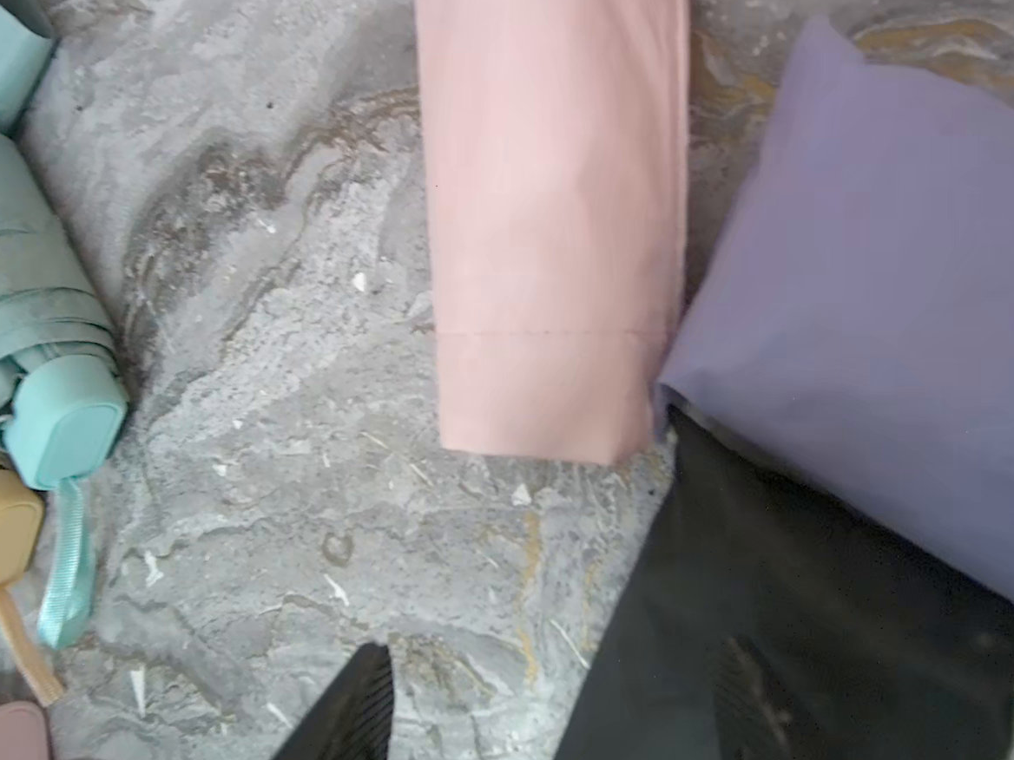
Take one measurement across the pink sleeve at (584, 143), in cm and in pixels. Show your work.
Physical size ≈ 6.2 cm
Opposite edges: (425, 150), (685, 140)
Size in pixels = √((685 − 425)² + (150 − 140)²) = 260 px
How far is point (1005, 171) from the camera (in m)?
0.100
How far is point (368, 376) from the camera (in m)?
0.198
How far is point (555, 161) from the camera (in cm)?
12.6
